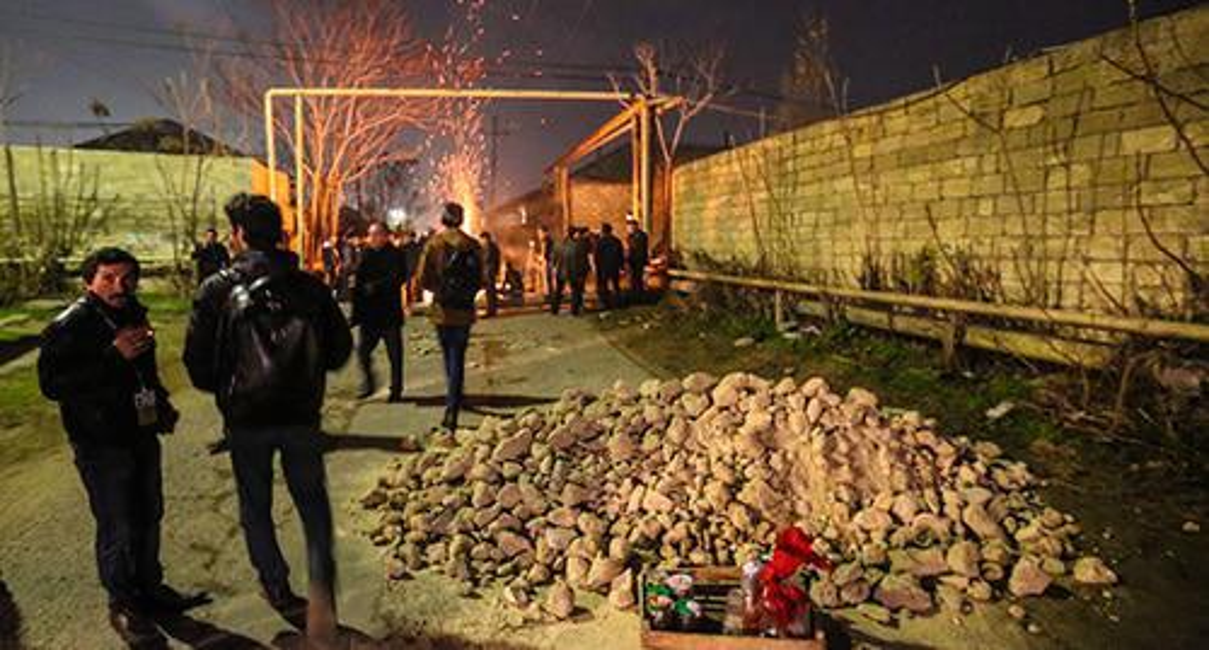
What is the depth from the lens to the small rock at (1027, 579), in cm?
321.3
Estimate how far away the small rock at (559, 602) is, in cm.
319.7
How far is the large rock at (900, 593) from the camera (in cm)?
316.5
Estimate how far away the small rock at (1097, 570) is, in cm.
329.3
